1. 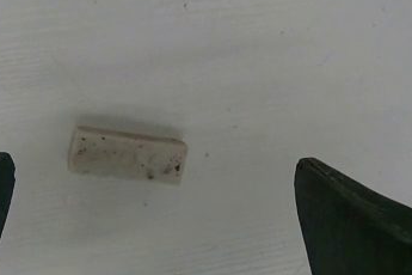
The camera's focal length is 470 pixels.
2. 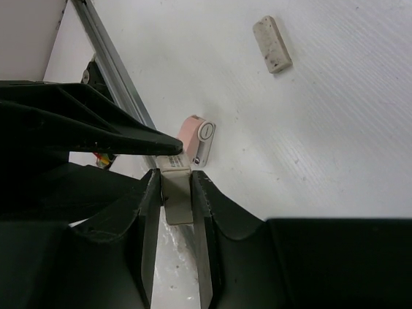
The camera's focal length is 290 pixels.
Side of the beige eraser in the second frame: right.
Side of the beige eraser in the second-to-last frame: left.
